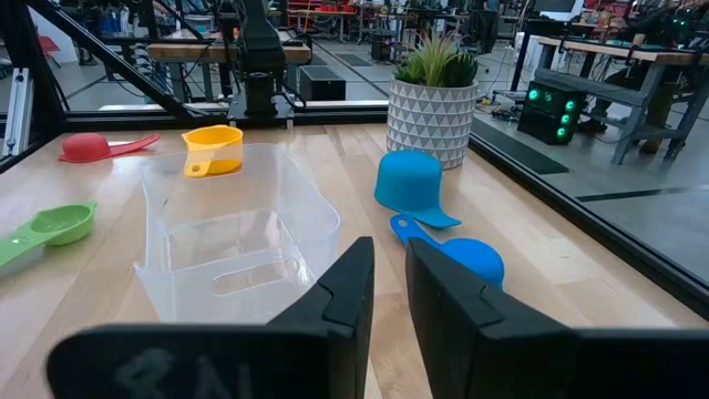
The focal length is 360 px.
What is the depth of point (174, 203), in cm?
43.0
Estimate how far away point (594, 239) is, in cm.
39.1
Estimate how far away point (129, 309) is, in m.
0.28
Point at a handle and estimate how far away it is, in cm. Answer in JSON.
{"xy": [407, 228], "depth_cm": 38.2}
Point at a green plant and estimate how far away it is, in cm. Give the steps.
Location: (439, 67)
Edges: (408, 60), (475, 60)
Size in the image = 475 - 408 = 67 px
Actual size ≈ 9.7 cm
Distance from the camera = focal length * actual size / size in the image = 360 * 9.7 / 67 = 52.1 cm
